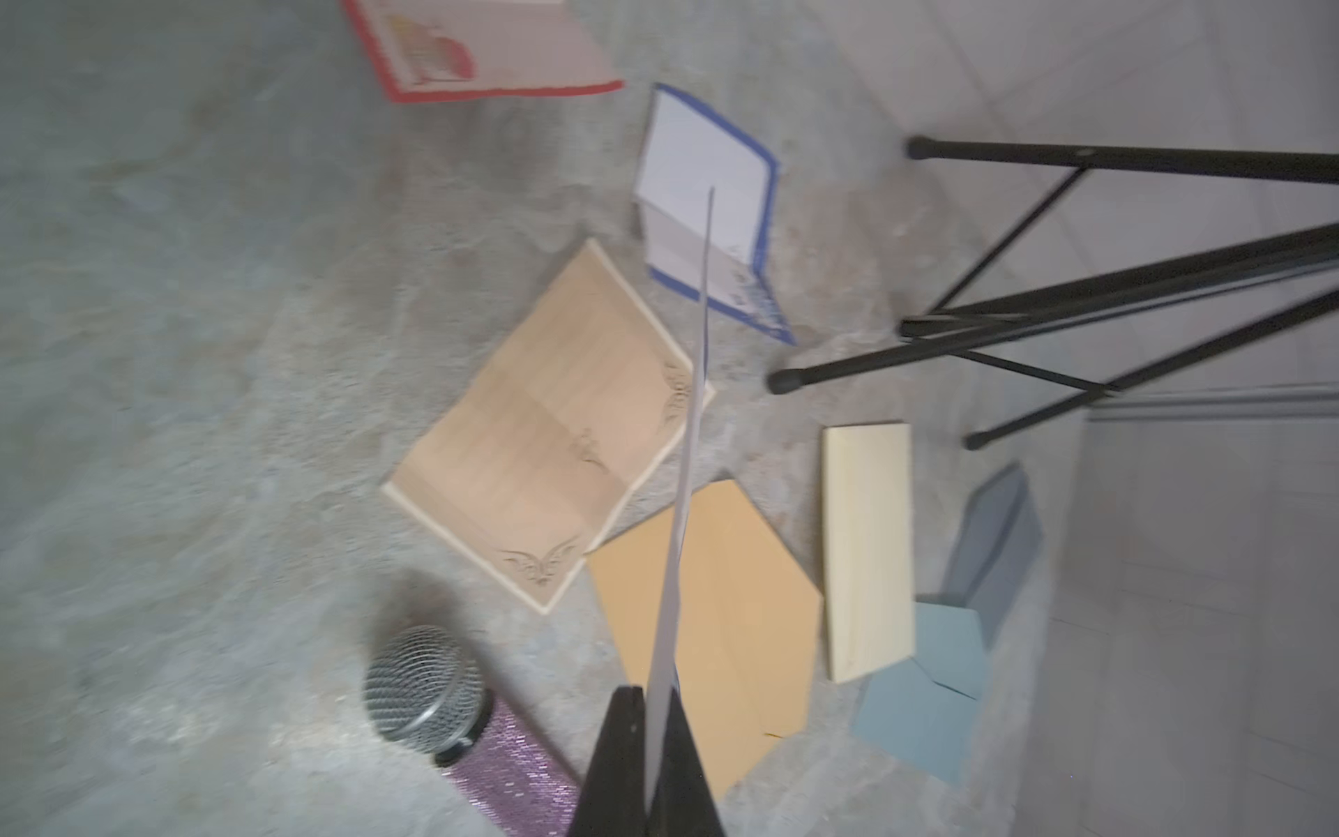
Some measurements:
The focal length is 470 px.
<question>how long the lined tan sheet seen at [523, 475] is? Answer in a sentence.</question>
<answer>I'd guess 0.182m.</answer>
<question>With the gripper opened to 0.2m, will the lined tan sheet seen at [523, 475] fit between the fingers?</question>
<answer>Yep</answer>
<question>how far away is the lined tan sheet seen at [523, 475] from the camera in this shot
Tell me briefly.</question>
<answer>Roughly 0.277m from the viewpoint.</answer>
